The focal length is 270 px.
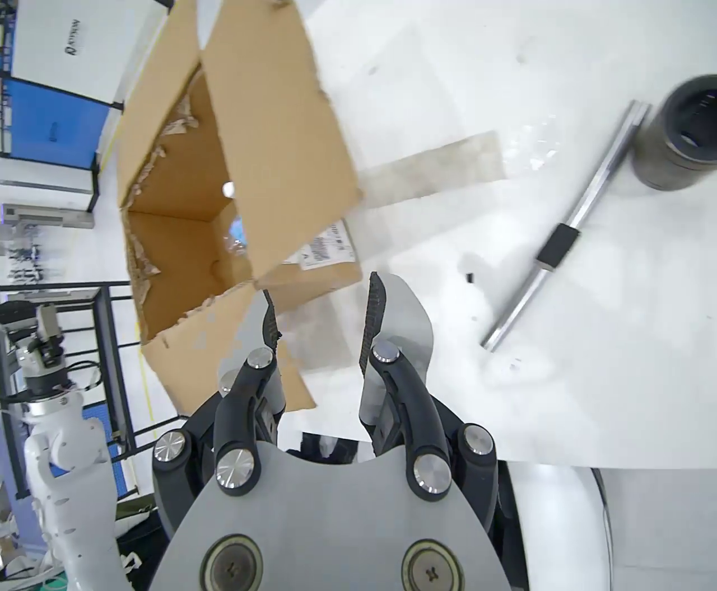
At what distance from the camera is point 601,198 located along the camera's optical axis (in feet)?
0.625

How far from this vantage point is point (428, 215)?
282mm

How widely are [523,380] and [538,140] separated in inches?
8.41

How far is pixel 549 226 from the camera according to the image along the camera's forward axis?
216 mm

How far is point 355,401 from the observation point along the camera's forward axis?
36.6 centimetres

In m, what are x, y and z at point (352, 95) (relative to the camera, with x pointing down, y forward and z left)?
(-0.249, 0.331, -0.020)

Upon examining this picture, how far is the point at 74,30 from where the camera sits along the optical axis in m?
2.099

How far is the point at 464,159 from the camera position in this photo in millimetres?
255

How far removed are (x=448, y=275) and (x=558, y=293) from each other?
96 millimetres

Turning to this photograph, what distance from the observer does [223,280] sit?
0.521m

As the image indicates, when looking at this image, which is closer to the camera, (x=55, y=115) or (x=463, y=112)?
(x=463, y=112)

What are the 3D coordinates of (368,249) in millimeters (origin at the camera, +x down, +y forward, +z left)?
(-50, 332, -37)

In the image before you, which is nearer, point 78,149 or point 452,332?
point 452,332

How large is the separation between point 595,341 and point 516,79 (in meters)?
0.237

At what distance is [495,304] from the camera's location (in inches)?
9.72

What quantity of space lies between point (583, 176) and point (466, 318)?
6.12 inches

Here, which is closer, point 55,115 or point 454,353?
point 454,353
